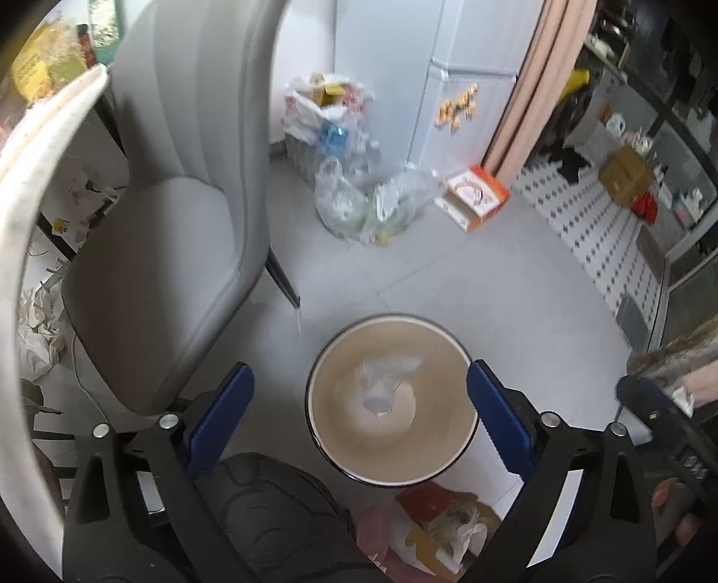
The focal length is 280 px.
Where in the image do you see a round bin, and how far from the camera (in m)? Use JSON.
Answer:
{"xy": [462, 354], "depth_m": 0.370}

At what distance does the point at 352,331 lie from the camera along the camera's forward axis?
1.238 feet

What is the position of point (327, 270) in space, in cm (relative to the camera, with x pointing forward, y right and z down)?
(88.8, -10.0, -5.6)

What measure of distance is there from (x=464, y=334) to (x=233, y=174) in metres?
0.79

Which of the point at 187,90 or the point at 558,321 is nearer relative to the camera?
the point at 187,90

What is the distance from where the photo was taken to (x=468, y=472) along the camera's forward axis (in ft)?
2.09

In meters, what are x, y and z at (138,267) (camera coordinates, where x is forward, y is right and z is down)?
(0.370, -0.386, -0.035)

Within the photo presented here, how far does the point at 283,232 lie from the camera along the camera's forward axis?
943mm

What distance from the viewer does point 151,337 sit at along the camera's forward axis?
325mm

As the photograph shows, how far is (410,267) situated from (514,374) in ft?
1.69

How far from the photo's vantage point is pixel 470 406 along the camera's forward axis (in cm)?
35.5

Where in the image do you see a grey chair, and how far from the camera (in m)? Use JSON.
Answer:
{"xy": [170, 215], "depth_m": 0.420}

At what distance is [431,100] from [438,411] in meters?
0.77

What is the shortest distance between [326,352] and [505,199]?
1.03 m

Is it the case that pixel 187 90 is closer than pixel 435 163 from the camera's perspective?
Yes

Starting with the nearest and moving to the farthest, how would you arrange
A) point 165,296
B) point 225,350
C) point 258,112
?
point 258,112
point 165,296
point 225,350

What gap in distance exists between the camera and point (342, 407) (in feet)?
1.73

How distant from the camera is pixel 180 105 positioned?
33.3 centimetres

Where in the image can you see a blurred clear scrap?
[386,386]

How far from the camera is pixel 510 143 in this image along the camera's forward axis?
901 millimetres
